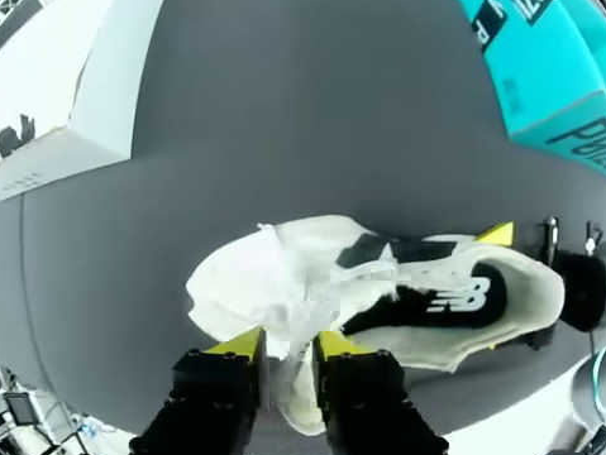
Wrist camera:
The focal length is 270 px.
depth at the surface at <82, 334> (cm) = 23.1
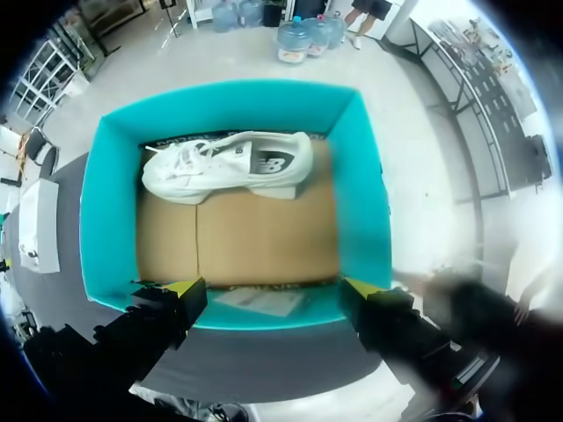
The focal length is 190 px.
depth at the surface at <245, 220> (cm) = 31.6
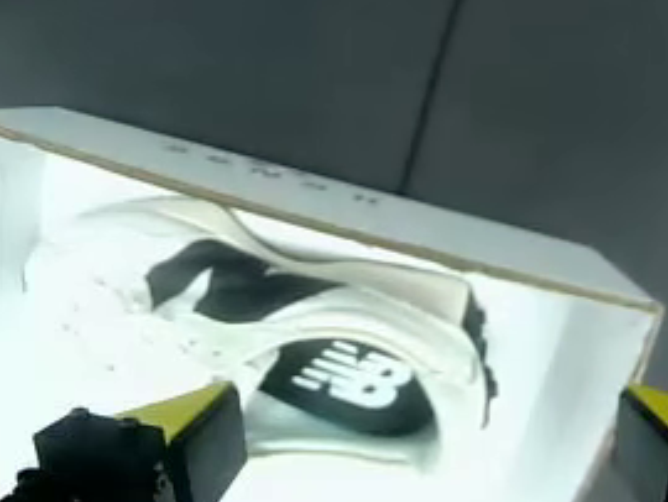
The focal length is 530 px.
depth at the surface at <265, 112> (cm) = 30.0
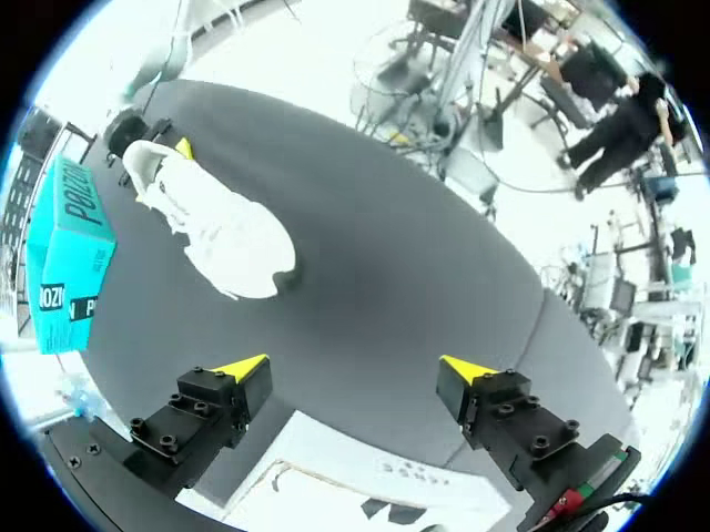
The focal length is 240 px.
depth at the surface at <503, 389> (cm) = 6.1
